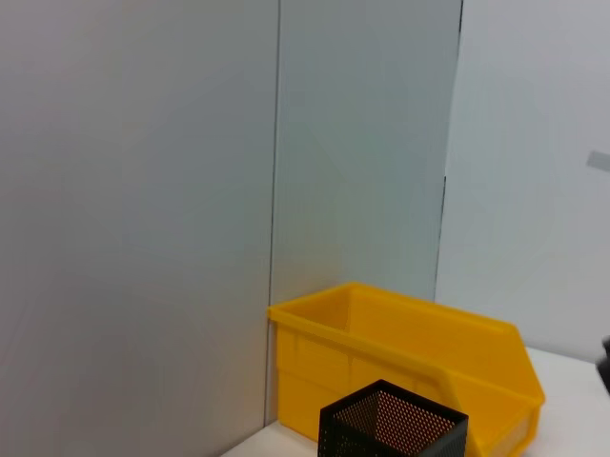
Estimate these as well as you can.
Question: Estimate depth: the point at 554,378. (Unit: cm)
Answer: 71.1 centimetres

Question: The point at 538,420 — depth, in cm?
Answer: 51.5 centimetres

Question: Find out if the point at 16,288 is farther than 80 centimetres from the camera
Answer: no

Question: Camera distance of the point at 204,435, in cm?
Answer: 49.9 centimetres

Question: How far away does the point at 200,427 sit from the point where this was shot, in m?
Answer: 0.494 metres

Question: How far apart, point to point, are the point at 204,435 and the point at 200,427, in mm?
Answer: 10 millimetres

